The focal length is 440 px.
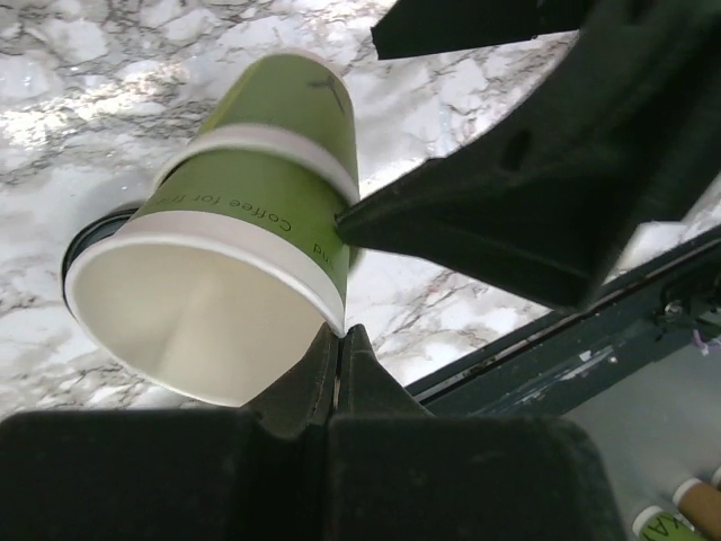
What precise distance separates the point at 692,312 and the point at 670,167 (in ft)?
2.008

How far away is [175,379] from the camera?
158 millimetres

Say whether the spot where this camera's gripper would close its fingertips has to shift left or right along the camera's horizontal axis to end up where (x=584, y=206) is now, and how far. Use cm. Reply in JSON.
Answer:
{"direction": "right", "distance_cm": 5.5}

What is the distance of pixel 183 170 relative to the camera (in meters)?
0.136

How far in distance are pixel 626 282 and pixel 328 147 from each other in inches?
18.80

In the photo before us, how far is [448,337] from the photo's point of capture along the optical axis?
1.465 feet

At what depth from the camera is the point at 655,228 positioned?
1.627 ft

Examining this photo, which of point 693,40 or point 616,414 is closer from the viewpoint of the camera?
point 693,40

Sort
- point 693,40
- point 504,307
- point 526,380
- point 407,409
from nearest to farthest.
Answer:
point 693,40, point 407,409, point 504,307, point 526,380

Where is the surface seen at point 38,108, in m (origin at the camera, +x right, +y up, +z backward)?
(-0.198, 0.102, -0.266)

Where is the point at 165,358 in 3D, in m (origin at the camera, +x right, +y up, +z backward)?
(-0.071, -0.030, -0.158)

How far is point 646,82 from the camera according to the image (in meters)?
0.060

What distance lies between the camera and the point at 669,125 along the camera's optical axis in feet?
0.212

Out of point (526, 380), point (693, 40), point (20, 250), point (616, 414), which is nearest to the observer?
point (693, 40)

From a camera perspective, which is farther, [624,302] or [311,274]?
[624,302]

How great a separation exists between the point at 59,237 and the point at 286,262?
0.848 feet

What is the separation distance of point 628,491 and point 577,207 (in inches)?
30.61

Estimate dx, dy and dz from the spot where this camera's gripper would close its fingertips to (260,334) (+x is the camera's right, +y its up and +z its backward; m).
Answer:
(-0.033, -0.003, -0.019)

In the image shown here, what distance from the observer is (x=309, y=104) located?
182 mm

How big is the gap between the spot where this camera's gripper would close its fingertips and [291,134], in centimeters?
7.1

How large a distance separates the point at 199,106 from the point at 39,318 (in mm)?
187

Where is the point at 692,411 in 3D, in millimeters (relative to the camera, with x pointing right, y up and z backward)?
(501, -207, -664)

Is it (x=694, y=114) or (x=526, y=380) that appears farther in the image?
(x=526, y=380)

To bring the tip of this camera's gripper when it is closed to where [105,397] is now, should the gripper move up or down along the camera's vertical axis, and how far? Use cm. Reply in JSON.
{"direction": "down", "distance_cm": 7.7}

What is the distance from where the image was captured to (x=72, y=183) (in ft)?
0.939

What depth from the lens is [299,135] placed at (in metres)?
0.155

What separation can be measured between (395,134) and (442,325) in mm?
190
